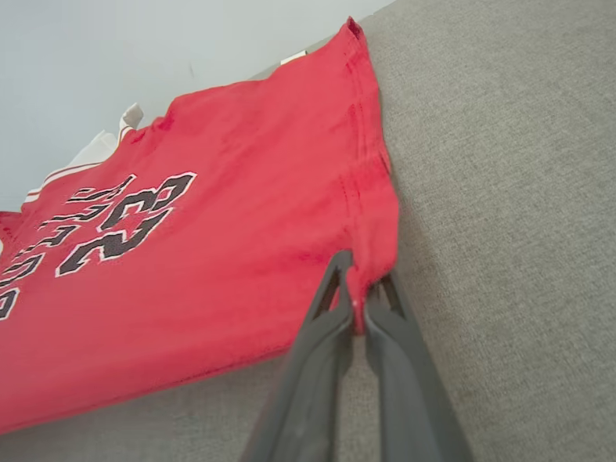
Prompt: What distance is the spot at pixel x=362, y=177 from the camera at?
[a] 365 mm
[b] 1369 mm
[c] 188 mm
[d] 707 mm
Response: [c] 188 mm

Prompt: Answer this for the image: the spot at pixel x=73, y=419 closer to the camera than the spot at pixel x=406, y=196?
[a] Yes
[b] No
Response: [b] No

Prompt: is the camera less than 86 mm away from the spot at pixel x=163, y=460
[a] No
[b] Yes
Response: [a] No

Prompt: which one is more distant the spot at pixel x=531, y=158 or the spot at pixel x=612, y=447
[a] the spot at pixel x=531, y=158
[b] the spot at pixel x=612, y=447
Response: [a] the spot at pixel x=531, y=158

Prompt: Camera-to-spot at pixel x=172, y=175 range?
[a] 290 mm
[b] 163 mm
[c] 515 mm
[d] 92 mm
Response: [a] 290 mm

